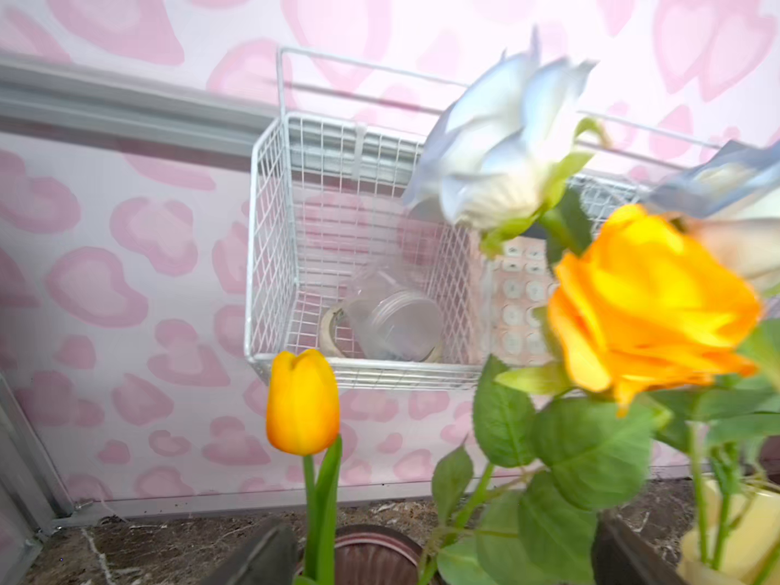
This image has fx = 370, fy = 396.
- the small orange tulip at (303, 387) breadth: 0.029 m
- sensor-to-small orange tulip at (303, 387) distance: 0.154 m
